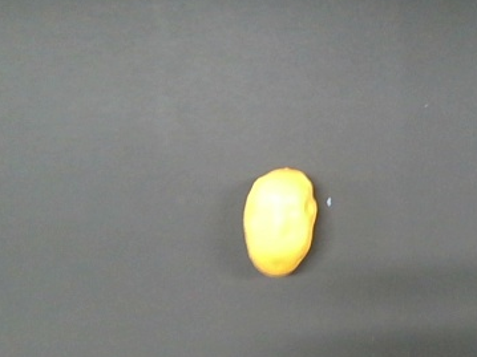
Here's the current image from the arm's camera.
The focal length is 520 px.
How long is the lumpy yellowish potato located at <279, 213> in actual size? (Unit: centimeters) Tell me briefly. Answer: close to 9.4 cm
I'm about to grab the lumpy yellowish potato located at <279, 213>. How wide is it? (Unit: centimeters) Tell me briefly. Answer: It's about 5.9 cm across.
